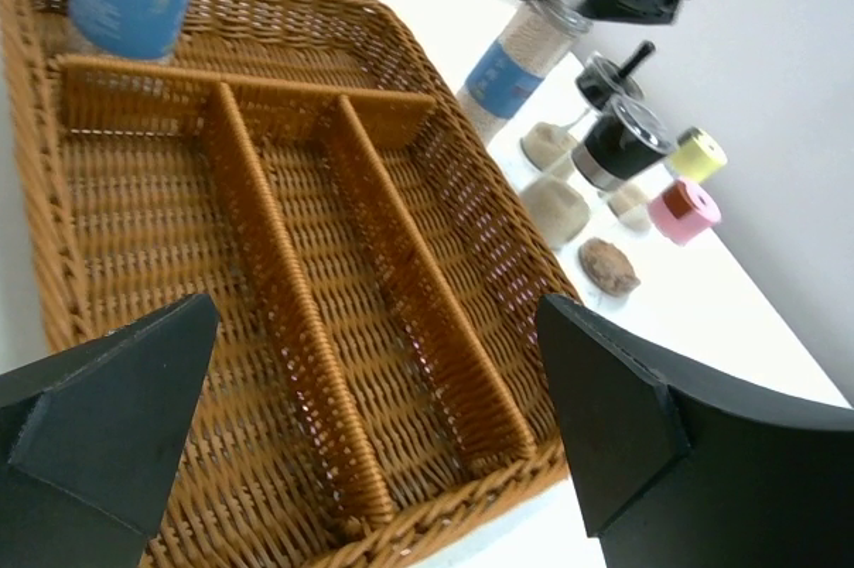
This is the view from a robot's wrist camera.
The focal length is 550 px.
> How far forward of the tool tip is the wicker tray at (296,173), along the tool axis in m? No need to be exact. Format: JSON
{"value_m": 0.20}
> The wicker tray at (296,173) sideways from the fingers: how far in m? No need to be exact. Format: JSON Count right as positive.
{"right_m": -0.06}
